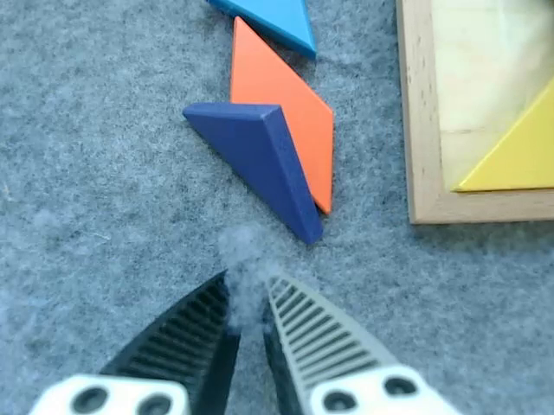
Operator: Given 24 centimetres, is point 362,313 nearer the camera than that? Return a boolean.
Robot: true
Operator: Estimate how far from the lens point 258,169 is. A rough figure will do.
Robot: 12 centimetres
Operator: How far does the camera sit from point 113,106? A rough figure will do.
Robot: 15 centimetres
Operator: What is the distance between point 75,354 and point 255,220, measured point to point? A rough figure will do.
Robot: 8 centimetres
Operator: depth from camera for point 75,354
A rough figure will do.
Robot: 14 centimetres
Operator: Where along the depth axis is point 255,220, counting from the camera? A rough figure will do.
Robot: 14 centimetres
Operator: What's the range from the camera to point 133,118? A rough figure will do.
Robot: 15 centimetres
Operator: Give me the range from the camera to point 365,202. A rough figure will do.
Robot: 14 centimetres
